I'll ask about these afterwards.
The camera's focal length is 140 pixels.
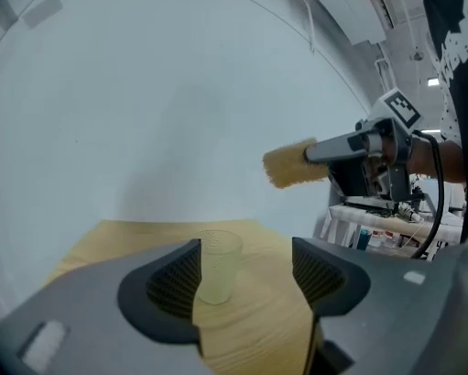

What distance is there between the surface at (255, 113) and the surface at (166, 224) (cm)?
Close to 59.8 centimeters.

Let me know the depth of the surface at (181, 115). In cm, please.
Approximately 45.3 centimeters.

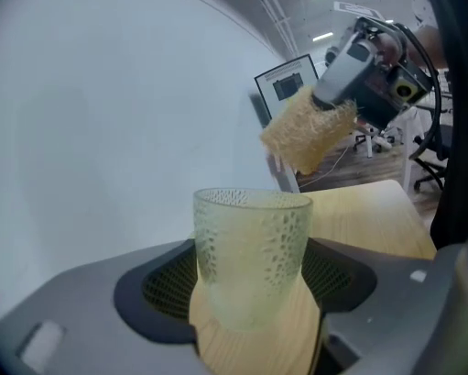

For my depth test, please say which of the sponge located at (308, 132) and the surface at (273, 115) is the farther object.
Farther: the surface at (273, 115)

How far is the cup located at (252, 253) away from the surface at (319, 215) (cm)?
30.3 centimeters

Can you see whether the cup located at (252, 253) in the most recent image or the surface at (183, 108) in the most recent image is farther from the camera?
I'd go with the surface at (183, 108) in the most recent image.

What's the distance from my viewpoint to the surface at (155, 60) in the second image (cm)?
Maybe 37.3 centimeters.

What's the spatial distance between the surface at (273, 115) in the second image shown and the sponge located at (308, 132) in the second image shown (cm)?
About 99.0 centimeters apart.

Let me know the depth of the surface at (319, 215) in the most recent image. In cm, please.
Roughly 29.1 centimeters.

